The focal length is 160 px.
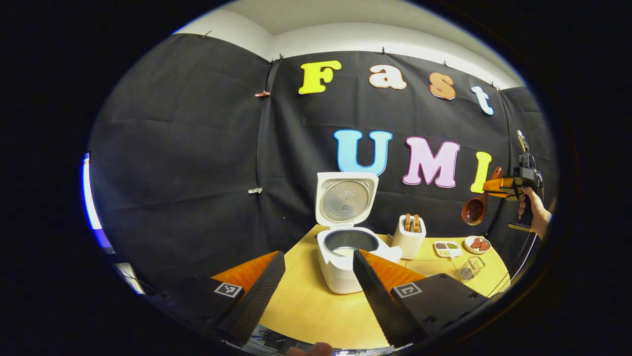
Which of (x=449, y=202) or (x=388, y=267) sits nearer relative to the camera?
(x=388, y=267)

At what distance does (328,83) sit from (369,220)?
3.412ft

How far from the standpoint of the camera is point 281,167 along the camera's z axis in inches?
40.94

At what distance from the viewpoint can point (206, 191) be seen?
0.67m

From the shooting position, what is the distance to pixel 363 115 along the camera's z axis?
2.721 feet

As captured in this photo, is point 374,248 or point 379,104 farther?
point 379,104

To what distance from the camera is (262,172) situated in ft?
3.39

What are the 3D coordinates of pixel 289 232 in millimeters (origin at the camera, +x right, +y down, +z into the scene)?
(-207, 444, 1127)

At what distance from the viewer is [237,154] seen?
84.6cm

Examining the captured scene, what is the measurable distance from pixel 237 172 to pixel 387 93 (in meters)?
1.06

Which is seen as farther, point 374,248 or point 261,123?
point 261,123

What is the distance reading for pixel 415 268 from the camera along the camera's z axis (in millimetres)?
476

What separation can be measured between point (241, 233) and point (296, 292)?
0.64 metres

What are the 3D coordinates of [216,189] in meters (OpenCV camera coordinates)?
(-0.543, 0.052, 0.726)

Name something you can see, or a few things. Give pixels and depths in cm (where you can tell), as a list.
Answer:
- cooker (345, 246): 63.1 cm
- table (305, 306)
- holder (409, 236): 53.9 cm

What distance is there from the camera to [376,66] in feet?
2.39

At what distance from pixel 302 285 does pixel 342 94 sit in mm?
1129

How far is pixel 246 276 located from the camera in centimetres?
8.7
